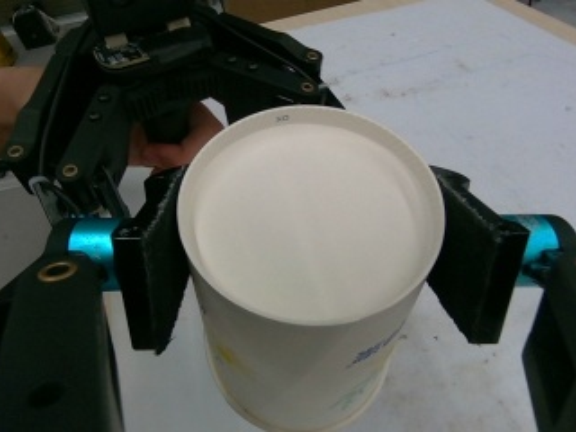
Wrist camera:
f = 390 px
Tell me how far it is between the spot at pixel (x=490, y=157) and the spot at pixel (x=486, y=184).
Options: 2 centimeters | 3 centimeters
3 centimeters
between the spot at pixel (x=557, y=105) and the spot at pixel (x=486, y=184) which is further from camera
Options: the spot at pixel (x=557, y=105) | the spot at pixel (x=486, y=184)
the spot at pixel (x=557, y=105)
Where along the depth axis is the spot at pixel (x=440, y=360), counting from the camera?
Options: 22 centimeters | 13 centimeters
22 centimeters
how much deeper in the frame is the spot at pixel (x=490, y=157) than the spot at pixel (x=177, y=411)
Options: 12 centimeters | 24 centimeters | 50 centimeters
12 centimeters
